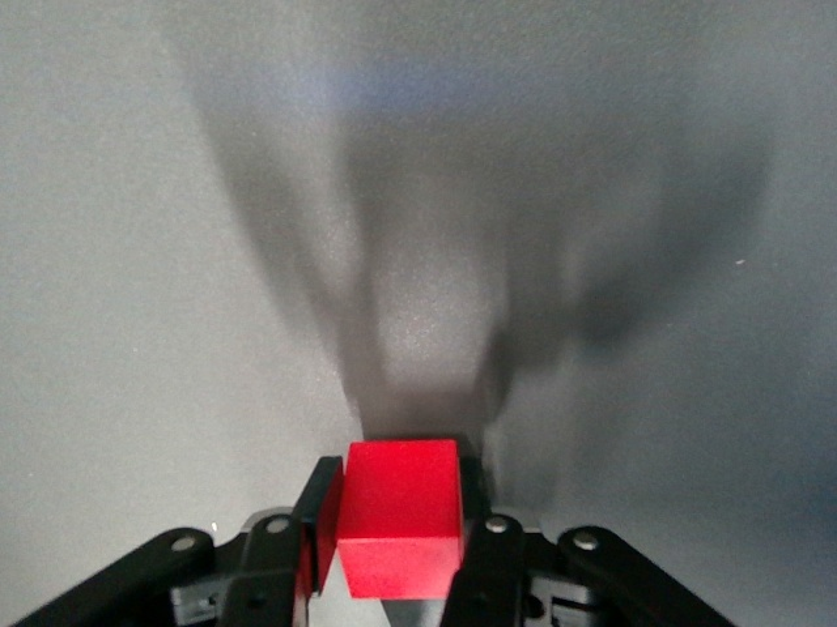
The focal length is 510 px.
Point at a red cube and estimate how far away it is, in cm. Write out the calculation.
Pixel: (399, 525)
Edges: (400, 442), (400, 598)
Apparent span = 598 − 442 = 156 px
Physical span ≈ 4.3 cm
Distance from the camera = focal length × physical span ÷ apparent span = 510 × 4.3 ÷ 156 = 14.1 cm
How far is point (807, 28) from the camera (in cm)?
11.1
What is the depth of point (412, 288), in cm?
14.8
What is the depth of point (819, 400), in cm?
16.0
